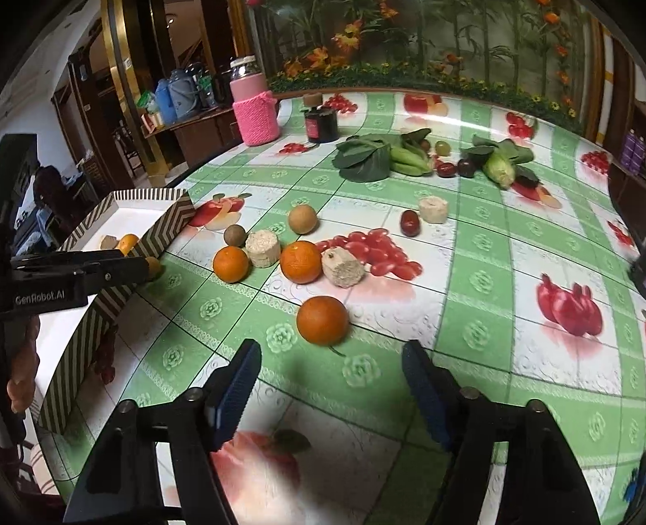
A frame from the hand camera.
point x=160, y=375 z-depth: 147 mm
depth to point x=202, y=374: 147 mm
sensor-to-point x=499, y=315 distance: 148 mm
depth separation point x=521, y=394 to point x=179, y=105: 1053 mm
range to point x=261, y=376: 145 mm
estimated depth of point x=142, y=184: 2827 mm
